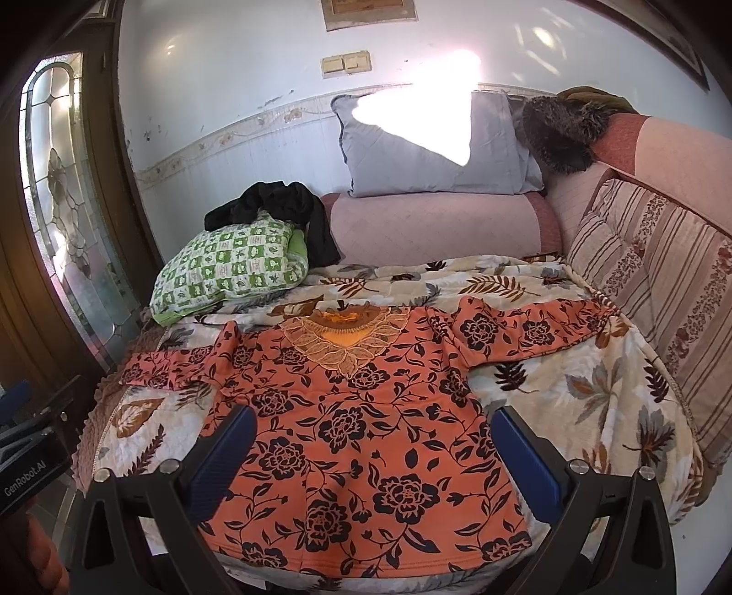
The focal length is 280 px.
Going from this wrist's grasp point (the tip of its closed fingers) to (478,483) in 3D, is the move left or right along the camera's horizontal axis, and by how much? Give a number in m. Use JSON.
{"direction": "right", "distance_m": 0.138}

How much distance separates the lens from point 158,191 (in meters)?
0.953

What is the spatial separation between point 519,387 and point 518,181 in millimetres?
693

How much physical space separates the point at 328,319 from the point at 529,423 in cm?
45.9

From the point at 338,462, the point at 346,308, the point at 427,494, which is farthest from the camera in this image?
the point at 346,308

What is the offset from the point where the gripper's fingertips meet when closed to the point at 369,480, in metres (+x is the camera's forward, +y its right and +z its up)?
(0.203, -0.003, -0.173)

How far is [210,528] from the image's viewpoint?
10.79 inches

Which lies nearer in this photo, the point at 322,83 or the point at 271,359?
the point at 271,359

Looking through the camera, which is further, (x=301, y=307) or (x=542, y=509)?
(x=301, y=307)

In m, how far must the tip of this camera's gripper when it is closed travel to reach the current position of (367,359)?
0.402

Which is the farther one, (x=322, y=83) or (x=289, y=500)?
(x=322, y=83)

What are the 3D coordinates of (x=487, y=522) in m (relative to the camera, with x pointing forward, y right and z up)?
(0.256, 0.141, -0.243)

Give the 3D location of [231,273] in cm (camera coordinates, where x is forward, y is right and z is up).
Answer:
(67.6, -37.2, 13.2)

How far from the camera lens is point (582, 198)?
0.634 meters

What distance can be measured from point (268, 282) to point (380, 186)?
452mm

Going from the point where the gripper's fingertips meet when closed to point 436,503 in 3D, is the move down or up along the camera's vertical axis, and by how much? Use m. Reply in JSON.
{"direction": "down", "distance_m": 0.189}

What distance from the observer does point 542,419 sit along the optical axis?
0.365 metres

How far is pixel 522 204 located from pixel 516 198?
0.109 feet

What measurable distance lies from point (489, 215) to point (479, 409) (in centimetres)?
59.0

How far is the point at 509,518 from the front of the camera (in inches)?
9.92

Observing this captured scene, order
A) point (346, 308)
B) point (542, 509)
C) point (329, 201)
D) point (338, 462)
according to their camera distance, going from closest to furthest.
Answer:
point (542, 509) < point (338, 462) < point (346, 308) < point (329, 201)

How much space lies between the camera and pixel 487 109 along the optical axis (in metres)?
0.657

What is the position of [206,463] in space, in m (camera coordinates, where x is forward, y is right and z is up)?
(0.074, -0.055, -0.047)

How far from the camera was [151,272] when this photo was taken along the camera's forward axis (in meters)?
1.033

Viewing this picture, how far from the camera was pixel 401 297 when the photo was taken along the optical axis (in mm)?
682

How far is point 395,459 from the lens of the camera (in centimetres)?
35.5

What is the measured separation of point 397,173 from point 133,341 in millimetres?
992
